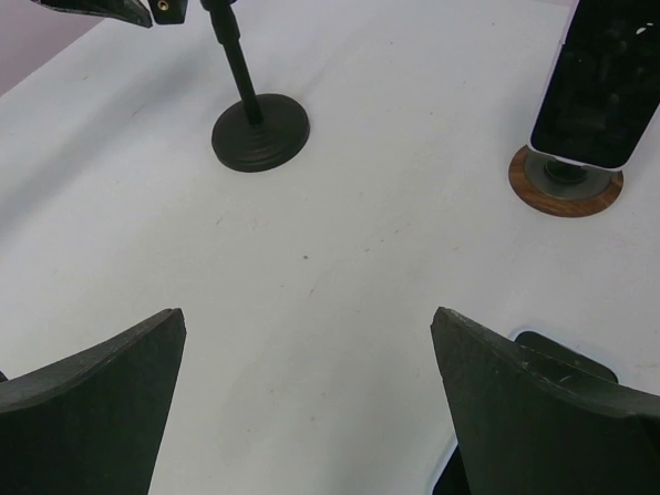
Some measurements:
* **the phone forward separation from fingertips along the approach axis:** 20cm
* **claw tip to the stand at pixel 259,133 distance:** 37cm
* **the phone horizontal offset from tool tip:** 20cm to the right
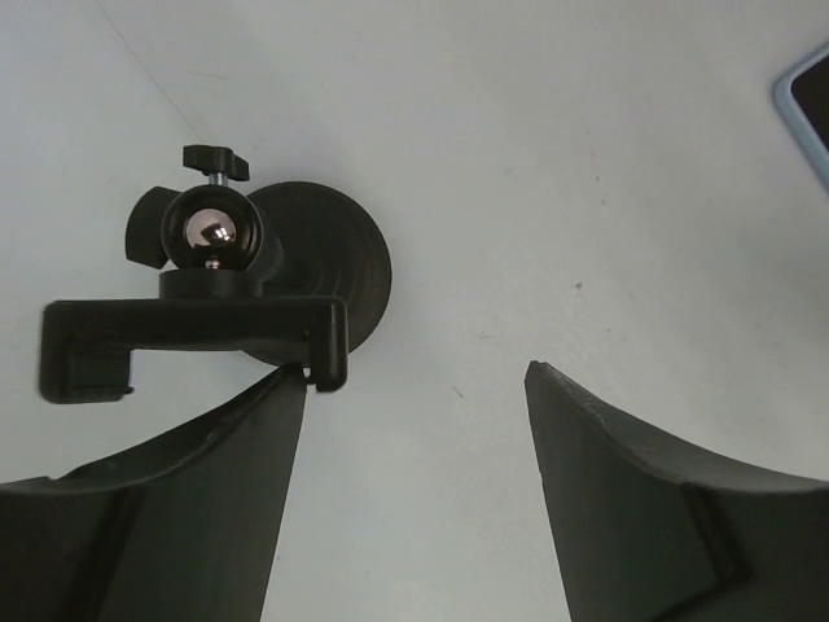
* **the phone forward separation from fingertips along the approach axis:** 24cm
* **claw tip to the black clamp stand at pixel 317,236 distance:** 17cm
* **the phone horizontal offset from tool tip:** 26cm to the right
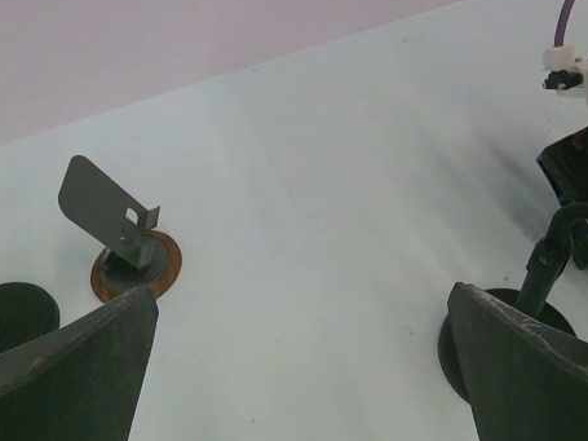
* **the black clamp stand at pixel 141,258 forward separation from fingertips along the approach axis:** 20cm
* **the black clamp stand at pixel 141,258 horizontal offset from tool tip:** 15cm to the left
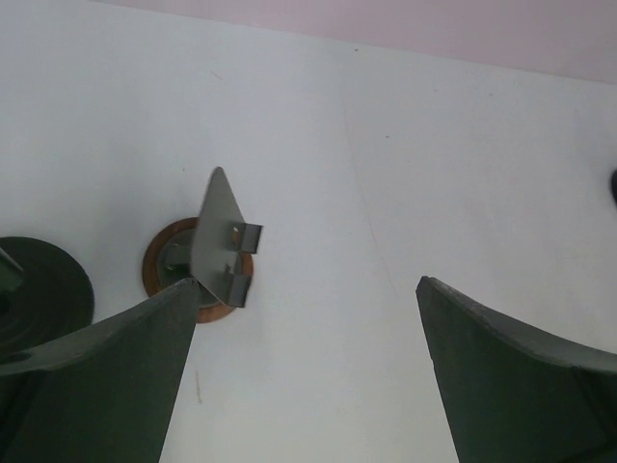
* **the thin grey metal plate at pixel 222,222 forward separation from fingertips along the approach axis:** 8cm
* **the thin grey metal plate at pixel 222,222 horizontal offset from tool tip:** 6cm to the left
